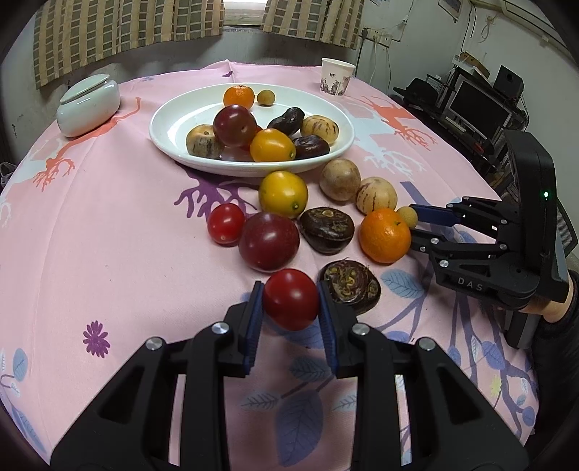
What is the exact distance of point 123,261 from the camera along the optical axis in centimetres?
13.4

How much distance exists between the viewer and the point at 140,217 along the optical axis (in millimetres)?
160

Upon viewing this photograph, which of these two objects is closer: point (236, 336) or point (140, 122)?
point (236, 336)

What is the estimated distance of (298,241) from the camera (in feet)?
0.482

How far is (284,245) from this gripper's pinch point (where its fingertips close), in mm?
27

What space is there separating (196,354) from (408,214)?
202 mm

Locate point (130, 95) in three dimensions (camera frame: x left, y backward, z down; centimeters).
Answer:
(32.7, -30.5, -27.6)

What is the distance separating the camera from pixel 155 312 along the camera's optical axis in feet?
0.393

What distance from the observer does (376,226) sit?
0.523 ft

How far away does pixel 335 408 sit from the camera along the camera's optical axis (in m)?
0.102

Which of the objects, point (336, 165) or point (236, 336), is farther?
point (336, 165)

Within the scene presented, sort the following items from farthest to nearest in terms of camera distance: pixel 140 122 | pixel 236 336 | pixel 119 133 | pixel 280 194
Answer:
1. pixel 140 122
2. pixel 119 133
3. pixel 280 194
4. pixel 236 336

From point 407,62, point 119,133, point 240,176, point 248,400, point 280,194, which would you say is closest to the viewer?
point 248,400

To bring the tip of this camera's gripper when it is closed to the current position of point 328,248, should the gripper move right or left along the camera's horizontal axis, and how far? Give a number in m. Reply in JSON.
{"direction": "right", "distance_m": 0.029}

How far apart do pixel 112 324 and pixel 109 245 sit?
0.220 feet

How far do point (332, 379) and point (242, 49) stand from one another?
1.130 meters

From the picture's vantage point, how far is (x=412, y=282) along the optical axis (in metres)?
0.167

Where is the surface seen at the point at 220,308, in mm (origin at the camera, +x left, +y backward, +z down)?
(44, -132, 50)

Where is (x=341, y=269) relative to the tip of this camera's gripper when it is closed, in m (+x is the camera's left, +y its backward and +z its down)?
(-0.035, -0.013, -0.008)

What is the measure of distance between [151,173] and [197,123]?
108mm

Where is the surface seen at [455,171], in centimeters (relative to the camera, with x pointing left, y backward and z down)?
(-29.5, -30.3, -10.4)

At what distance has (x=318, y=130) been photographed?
0.748 feet

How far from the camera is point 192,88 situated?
339 millimetres

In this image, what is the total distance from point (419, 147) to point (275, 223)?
1.088 ft

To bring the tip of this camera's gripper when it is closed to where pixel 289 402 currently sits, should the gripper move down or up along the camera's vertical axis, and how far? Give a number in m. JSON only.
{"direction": "down", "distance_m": 0.066}

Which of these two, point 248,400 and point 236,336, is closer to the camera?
point 236,336
